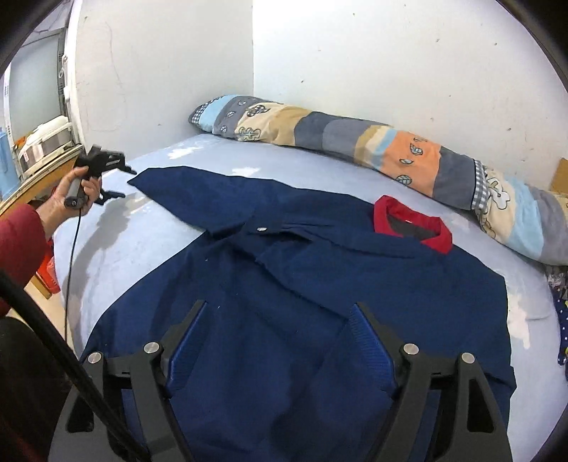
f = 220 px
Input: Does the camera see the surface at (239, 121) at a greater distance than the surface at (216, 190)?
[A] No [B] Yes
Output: B
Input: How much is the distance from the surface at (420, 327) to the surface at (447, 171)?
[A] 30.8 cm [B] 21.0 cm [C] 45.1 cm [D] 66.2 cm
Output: C
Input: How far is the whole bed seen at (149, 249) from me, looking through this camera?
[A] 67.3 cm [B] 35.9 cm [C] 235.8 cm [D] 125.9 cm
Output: B
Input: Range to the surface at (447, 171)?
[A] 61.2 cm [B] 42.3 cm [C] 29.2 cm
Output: B
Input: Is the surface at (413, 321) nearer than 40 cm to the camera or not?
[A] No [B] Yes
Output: B
